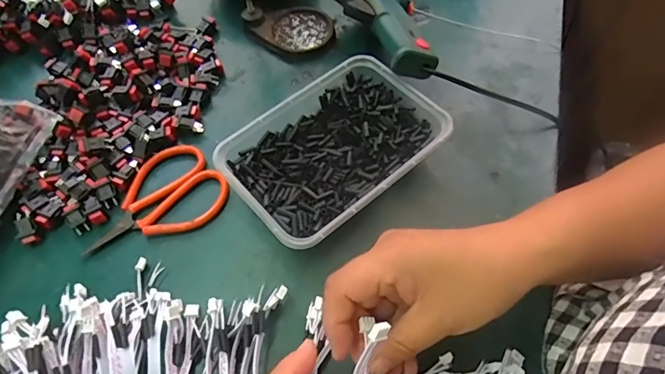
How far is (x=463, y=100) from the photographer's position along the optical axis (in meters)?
0.417

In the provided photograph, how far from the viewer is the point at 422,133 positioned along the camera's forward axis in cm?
36.7

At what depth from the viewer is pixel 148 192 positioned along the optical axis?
370mm

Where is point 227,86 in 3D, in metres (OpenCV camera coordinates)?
(-0.101, -0.096, 0.435)

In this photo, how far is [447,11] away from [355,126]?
0.195m

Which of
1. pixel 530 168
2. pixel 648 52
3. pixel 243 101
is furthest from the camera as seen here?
pixel 648 52

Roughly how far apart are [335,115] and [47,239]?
0.247 meters

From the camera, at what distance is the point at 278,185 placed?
0.346 meters

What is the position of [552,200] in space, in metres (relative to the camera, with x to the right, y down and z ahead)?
(0.134, 0.008, 0.277)

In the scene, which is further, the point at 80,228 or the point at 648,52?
the point at 648,52

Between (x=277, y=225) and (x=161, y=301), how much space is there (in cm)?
9.7

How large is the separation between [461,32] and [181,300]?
1.182ft

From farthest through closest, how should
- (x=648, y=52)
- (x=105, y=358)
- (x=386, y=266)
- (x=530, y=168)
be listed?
(x=648, y=52) → (x=530, y=168) → (x=105, y=358) → (x=386, y=266)

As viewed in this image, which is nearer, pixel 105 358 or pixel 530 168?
pixel 105 358

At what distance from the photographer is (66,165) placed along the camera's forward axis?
1.227ft

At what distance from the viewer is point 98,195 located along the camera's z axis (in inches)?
14.14

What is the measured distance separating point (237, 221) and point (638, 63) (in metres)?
0.917

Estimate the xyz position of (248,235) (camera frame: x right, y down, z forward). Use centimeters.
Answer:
(-6.5, 3.8, 35.0)

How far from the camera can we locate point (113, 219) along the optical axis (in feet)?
1.170

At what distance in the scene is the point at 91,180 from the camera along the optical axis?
0.366 metres

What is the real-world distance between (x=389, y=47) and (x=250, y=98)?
13.5 centimetres

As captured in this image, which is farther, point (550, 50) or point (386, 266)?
point (550, 50)

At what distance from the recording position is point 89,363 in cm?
29.1
